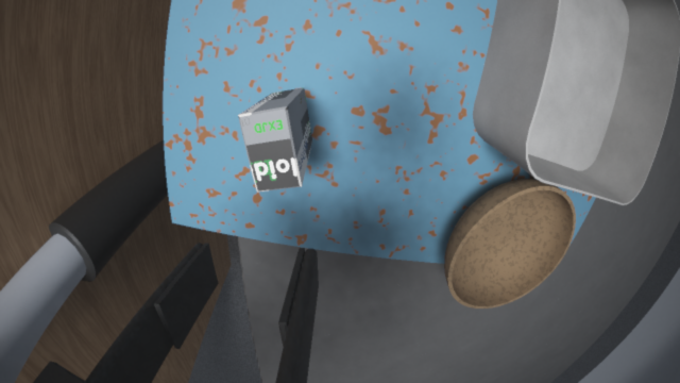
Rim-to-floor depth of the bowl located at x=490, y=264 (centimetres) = 4.2 centimeters
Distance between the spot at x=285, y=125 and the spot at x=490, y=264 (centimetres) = 22.9 centimeters
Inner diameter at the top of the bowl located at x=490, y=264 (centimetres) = 11.8 centimeters
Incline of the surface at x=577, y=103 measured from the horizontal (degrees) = 0°
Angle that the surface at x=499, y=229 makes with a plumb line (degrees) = 90°
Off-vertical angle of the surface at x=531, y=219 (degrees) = 58°
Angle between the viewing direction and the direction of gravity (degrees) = 28°
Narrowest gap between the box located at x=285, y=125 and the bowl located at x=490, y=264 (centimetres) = 11.3 centimeters
